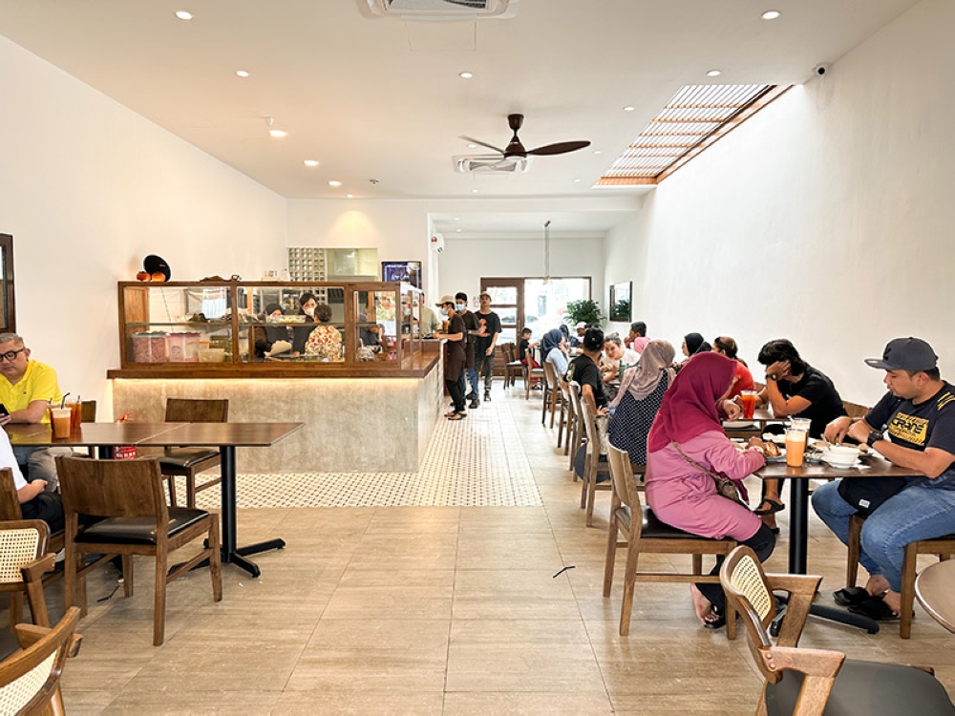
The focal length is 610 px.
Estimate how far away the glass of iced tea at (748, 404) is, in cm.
391.4
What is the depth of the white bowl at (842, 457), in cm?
270.7
